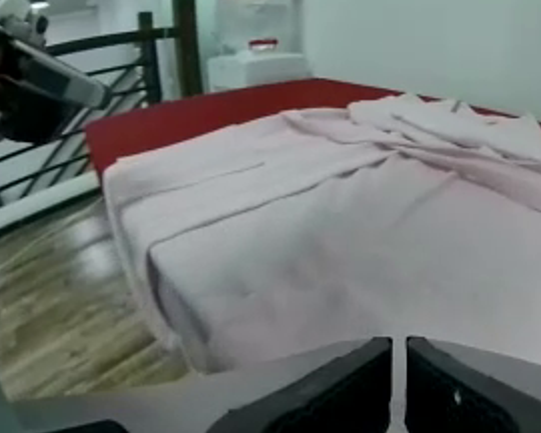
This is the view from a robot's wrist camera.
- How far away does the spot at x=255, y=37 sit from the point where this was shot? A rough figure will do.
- 40 in
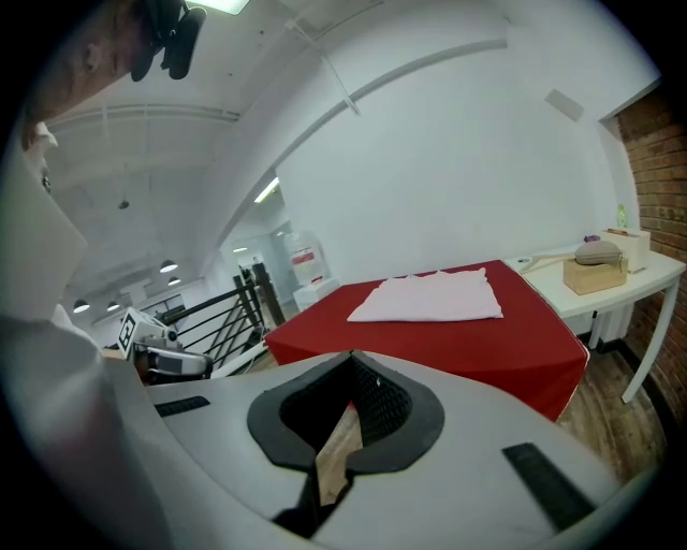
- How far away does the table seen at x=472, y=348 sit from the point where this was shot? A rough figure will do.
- 12 in
